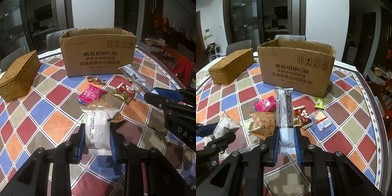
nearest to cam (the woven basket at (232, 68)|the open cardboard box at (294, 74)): open cardboard box
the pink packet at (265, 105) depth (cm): 24.1
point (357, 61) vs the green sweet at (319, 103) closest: green sweet at (319, 103)
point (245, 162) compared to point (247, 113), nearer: point (245, 162)
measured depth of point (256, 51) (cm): 159.2
